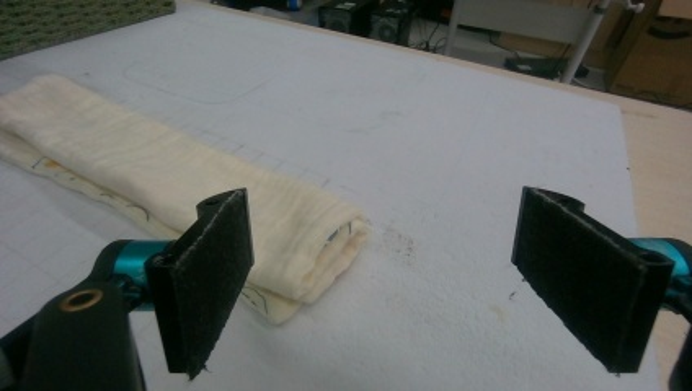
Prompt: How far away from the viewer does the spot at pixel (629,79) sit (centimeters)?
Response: ~185.1 centimeters

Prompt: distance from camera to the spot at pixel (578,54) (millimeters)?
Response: ~1592 millimeters

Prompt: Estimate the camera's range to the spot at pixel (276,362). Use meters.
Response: ~0.157 meters

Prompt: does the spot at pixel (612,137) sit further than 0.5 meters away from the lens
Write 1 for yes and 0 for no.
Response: 0

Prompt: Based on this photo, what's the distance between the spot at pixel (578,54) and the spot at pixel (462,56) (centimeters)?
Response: ~77.8 centimeters

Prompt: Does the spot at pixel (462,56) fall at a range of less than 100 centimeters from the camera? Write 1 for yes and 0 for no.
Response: 0

